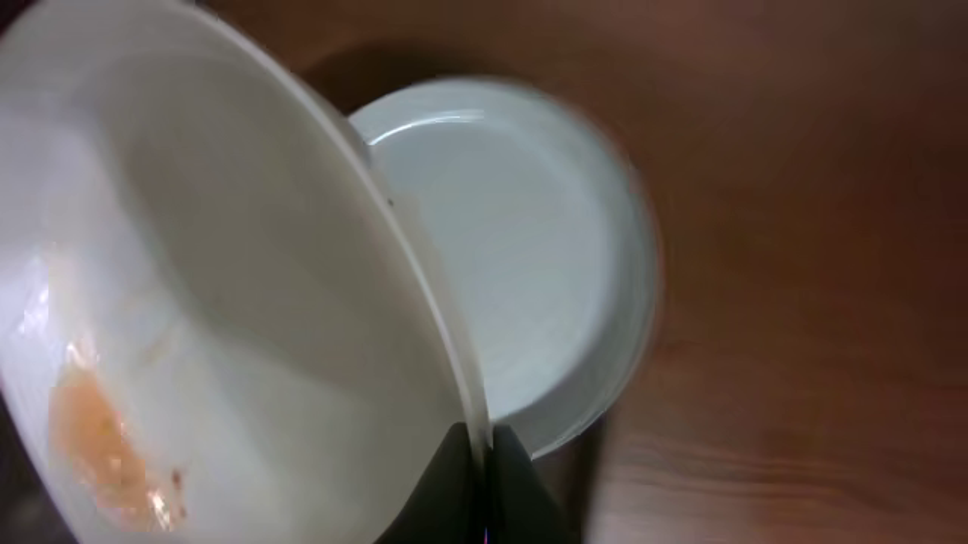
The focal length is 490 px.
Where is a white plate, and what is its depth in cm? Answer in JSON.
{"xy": [508, 180], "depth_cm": 26.1}
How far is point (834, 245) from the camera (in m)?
0.341
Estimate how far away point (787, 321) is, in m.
0.323
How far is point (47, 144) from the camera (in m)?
0.147
